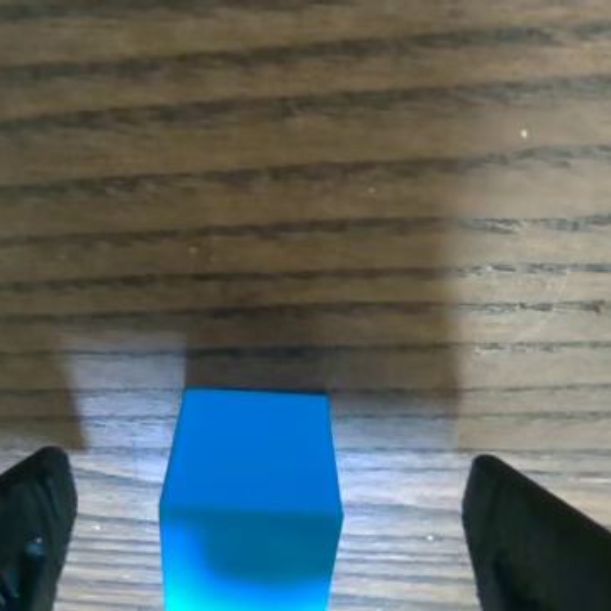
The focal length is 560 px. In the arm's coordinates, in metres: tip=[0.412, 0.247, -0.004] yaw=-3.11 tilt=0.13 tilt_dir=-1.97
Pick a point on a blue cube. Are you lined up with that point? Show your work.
Blue cube: at (253, 491)
Going straight down, the gripper lands at: (271, 476)
Error right in the image ~ -0.002 m
Error up in the image ~ 0.010 m, after correcting for the viewing angle (in raw pixels, the point is below the landing spot)
Image right, in the arm's axes = (cos(yaw), sin(yaw)) = (cos(-3.11), sin(-3.11)) = (-1.000, -0.032)
Image up, in the arm's axes = (-sin(yaw), cos(yaw)) = (0.032, -1.000)
Move = error right * image right + error up * image up = -0.002 * (-1.000, -0.032) + 0.010 * (0.032, -1.000) = (0.002, -0.010) m
Target = tip + move = (0.412, 0.247) + (0.002, -0.010) = (0.414, 0.237) m
Length of the move = sqrt(0.002**2 + (-0.010)**2) = 0.010 m
Lined up (within 0.02 m)? 0.010 < 0.02, so yes
